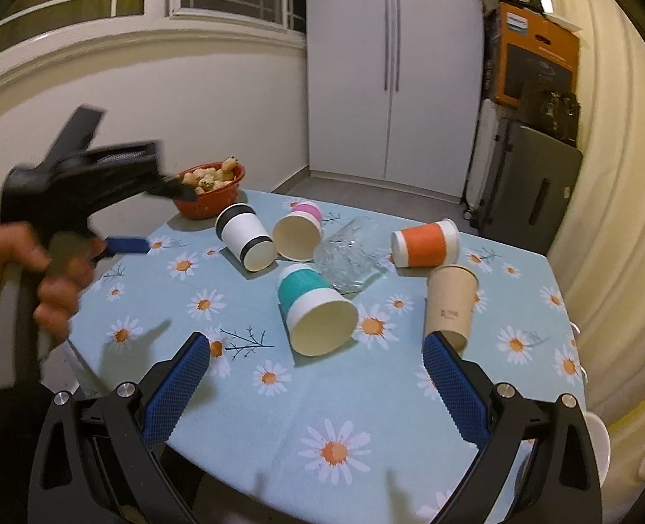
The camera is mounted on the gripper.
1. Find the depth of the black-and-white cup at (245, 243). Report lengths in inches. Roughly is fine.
Roughly 14 in.
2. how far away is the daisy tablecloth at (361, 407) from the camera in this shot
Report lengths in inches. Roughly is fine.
Roughly 9 in.
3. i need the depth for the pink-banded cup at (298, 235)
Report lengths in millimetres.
Roughly 382 mm.
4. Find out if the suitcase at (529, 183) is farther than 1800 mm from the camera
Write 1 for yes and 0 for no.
0
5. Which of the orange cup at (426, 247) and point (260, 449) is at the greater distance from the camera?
The orange cup at (426, 247).
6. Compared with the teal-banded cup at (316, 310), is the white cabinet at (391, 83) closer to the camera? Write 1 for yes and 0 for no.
0
